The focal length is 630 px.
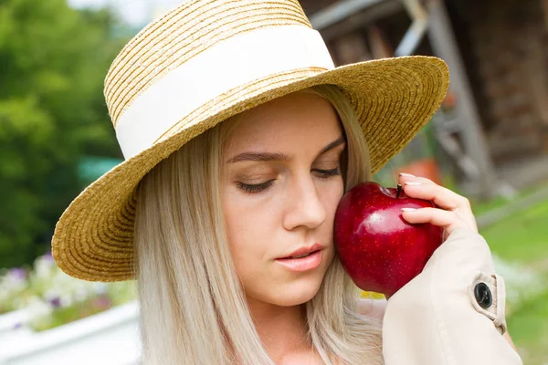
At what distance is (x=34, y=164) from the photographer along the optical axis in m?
12.5

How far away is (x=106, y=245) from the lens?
1.77 metres

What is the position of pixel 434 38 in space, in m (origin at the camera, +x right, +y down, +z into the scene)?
(1.99, -1.78, 7.81)

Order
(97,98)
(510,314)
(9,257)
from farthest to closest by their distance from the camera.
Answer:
(97,98)
(9,257)
(510,314)

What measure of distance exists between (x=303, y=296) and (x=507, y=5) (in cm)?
913

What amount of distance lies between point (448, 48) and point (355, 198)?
22.1ft

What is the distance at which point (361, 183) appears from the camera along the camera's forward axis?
5.37 ft

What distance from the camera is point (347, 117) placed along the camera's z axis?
1.65 m

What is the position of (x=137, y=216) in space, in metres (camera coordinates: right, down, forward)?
(-0.36, 0.09, 1.64)

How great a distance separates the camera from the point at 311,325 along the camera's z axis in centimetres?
171

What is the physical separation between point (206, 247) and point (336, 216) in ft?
1.09

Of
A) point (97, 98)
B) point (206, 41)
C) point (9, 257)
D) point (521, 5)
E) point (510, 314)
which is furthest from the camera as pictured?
point (97, 98)

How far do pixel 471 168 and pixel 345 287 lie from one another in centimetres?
676

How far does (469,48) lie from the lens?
35.0 feet

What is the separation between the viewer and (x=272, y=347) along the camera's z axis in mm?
1679

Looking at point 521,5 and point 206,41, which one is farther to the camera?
point 521,5

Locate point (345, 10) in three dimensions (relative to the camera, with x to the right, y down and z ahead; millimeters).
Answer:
(894, -2146, 7844)

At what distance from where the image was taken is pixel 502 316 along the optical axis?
1.36 metres

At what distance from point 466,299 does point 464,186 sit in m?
7.60

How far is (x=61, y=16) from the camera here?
1338cm

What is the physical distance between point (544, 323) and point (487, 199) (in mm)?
4012

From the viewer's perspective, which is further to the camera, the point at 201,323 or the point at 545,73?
the point at 545,73

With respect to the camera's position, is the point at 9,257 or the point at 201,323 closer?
the point at 201,323
